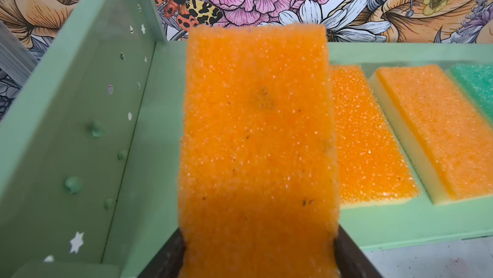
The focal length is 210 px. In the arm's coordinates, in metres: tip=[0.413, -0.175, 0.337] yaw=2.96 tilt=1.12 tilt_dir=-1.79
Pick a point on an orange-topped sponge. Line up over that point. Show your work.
Orange-topped sponge: pixel (271, 82)
Going straight down, the gripper lands at: (253, 243)
Gap right in the image ~ 0.001 m
Gap up in the image ~ 0.044 m
Image right, in the arm's axes = (cos(yaw), sin(yaw)) = (cos(2.96), sin(2.96)) = (-0.984, 0.181)
Image up, in the arm's axes = (-sin(yaw), cos(yaw)) = (-0.181, -0.984)
Move = gap right * image right + gap up * image up = 0.001 * (-0.984, 0.181) + 0.044 * (-0.181, -0.984) = (-0.009, -0.043) m
Target = tip + move = (0.413, -0.175) + (-0.009, -0.043) = (0.404, -0.218) m
Length of the move = sqrt((-0.009)**2 + (-0.043)**2) = 0.044 m
Lined up already (within 0.02 m)? 0.044 >= 0.02, so no
